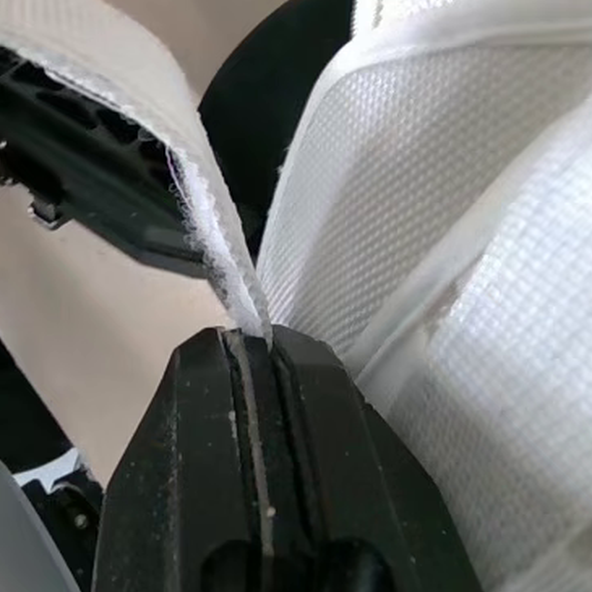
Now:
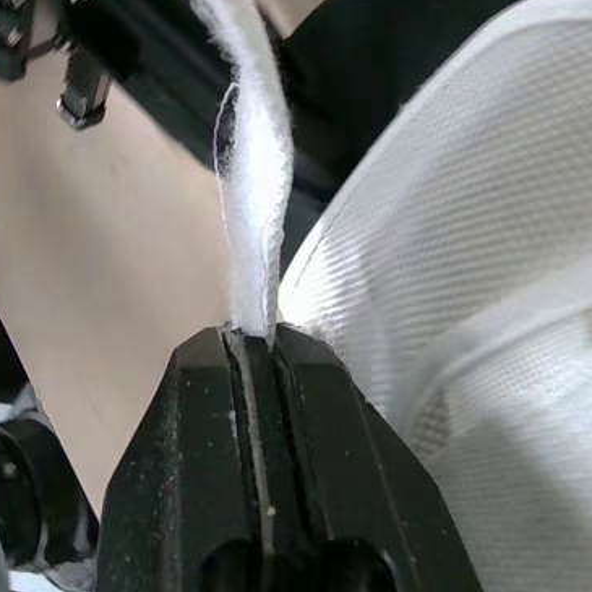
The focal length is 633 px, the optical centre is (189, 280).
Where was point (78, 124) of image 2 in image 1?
[51, 225]
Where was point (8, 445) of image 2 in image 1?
[76, 497]
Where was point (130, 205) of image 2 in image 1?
[119, 278]
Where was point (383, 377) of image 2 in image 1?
hidden
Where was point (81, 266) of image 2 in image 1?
[94, 336]
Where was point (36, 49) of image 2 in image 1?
out of view
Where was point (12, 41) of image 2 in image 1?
out of view
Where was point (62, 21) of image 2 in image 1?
out of view
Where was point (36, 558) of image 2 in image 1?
out of view
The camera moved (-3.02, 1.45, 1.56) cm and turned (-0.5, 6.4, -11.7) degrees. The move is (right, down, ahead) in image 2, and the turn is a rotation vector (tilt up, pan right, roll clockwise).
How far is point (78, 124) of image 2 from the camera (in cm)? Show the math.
Same point in image 1: (51, 225)
Lens distortion: small
With the camera's turn undone = (51, 225) rotated by (0.5, -6.4, 11.7) degrees = (-10, 183)
Disparity in x = -10 − 78 = -88 px
Pixels from centre = -10 − 189 = -199 px
Depth = (focal length × move right − pixels from centre × move ahead) / disparity = (633 × (-3.02) − (-199) × 1.56) / (-88) = (-1911.66 − (-310.44)) / (-88) = -1601.22 / (-88) = 18.2 cm
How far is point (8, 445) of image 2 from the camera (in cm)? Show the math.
Same point in image 1: (76, 497)
Lens distortion: small
With the camera's turn undone = (76, 497) rotated by (0.5, -6.4, 11.7) degrees = (-41, 462)
Disparity in x = -41 − 8 = -49 px
Pixels from centre = -41 − 189 = -230 px
Depth = (focal length × move right − pixels from centre × move ahead) / disparity = (633 × (-3.02) − (-230) × 1.56) / (-49) = (-1911.66 − (-358.8)) / (-49) = -1552.86 / (-49) = 31.7 cm
